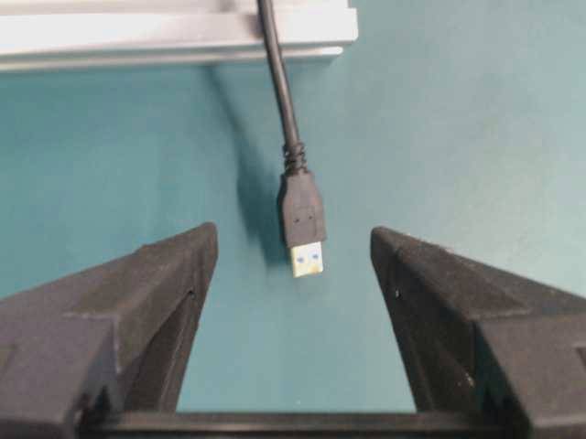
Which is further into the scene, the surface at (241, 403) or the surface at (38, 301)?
Of the surface at (241, 403) and the surface at (38, 301), the more distant from the viewpoint is the surface at (241, 403).
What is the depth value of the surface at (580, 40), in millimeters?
The surface at (580, 40) has a depth from the camera of 265 millimeters.
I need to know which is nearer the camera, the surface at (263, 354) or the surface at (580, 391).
In this photo, of the surface at (263, 354) and the surface at (580, 391), the one closer to the camera is the surface at (580, 391).
